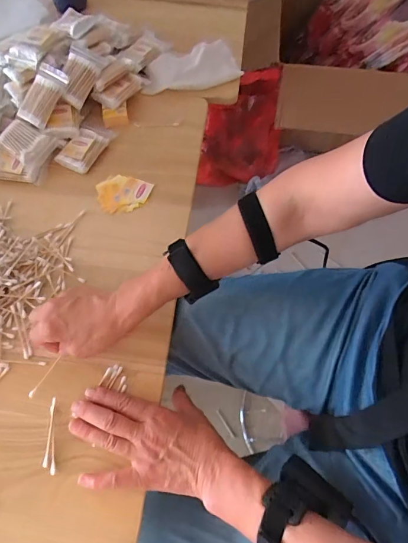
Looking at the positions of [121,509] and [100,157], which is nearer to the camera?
[121,509]

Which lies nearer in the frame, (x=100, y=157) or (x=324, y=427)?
(x=324, y=427)

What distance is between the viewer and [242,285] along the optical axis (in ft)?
1.538

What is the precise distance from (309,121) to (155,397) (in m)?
0.908

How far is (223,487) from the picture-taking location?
13.60 inches

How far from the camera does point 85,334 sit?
370mm

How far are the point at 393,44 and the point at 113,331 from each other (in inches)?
40.70

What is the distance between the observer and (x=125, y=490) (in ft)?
1.227

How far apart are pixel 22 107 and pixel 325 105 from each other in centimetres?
79.8

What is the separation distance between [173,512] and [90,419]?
0.535 ft

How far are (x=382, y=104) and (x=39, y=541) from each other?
1176mm

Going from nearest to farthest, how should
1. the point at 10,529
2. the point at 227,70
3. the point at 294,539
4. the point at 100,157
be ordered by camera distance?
the point at 294,539 < the point at 10,529 < the point at 100,157 < the point at 227,70

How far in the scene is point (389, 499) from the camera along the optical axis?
13.20 inches

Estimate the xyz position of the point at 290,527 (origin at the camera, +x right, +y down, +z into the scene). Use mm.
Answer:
(72, 216, 301)

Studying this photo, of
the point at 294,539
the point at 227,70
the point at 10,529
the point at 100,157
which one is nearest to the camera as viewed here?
the point at 294,539

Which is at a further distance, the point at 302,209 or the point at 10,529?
the point at 10,529

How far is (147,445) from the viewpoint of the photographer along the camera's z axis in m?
0.375

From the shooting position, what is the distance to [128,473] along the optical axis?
37.3cm

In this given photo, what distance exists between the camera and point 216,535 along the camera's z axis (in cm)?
39.6

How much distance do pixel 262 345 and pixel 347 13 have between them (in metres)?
1.027

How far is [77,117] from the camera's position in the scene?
59.4 centimetres

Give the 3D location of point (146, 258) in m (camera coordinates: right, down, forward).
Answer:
(-0.081, -0.019, 0.501)

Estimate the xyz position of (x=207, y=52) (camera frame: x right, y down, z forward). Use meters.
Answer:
(0.007, -0.381, 0.614)
